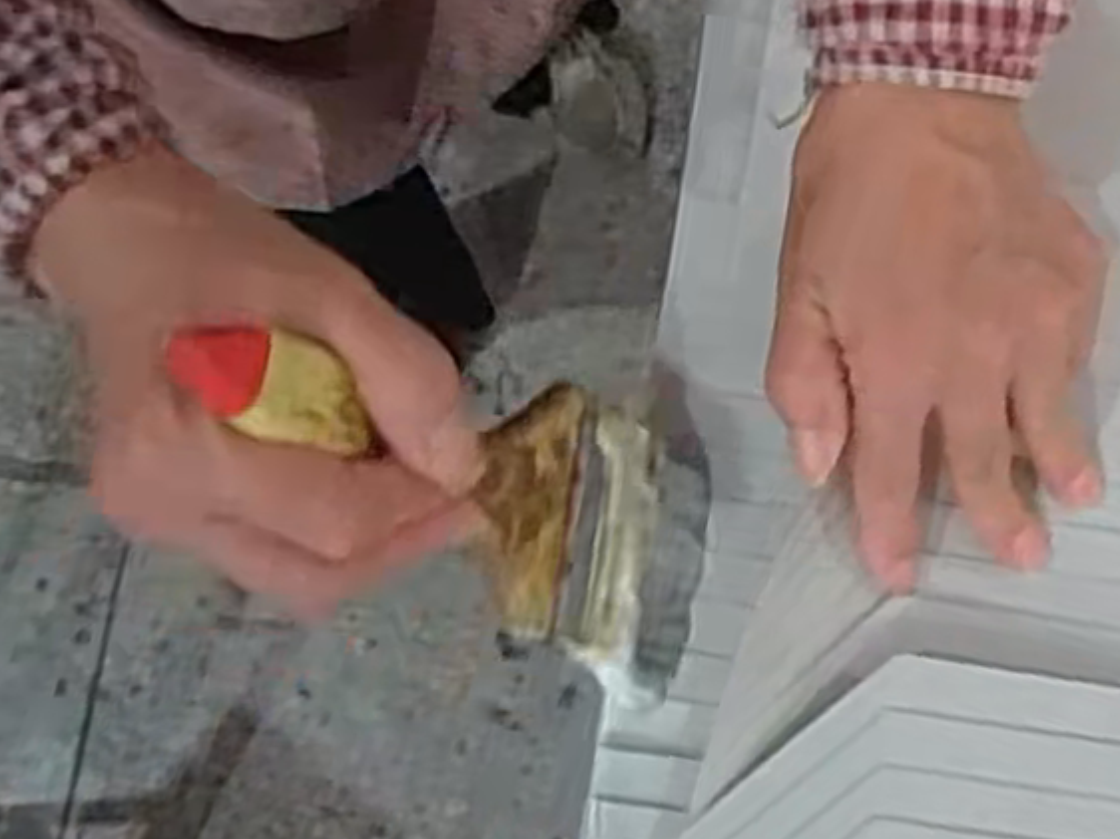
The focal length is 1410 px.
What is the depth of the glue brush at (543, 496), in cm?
36.1
